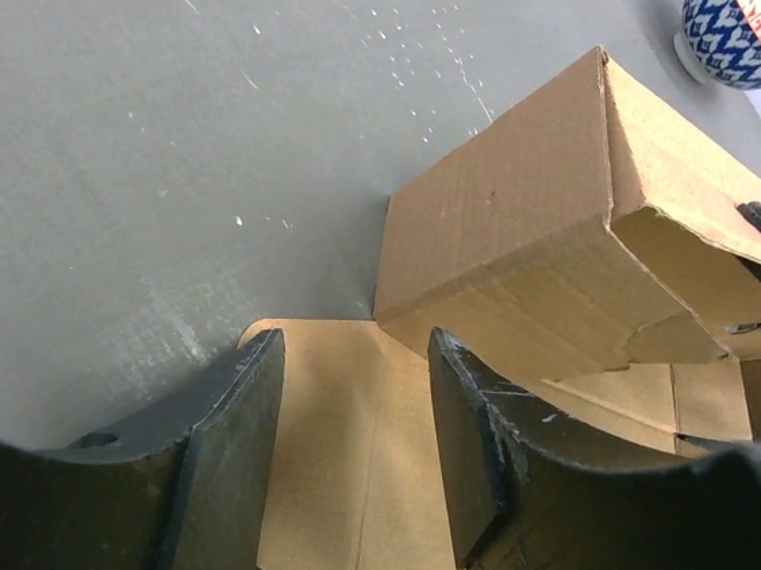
Give the straight-line distance between the paper box at pixel [575, 239] and the tool tip. Use mm. Answer in JSON.
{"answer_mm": 65}

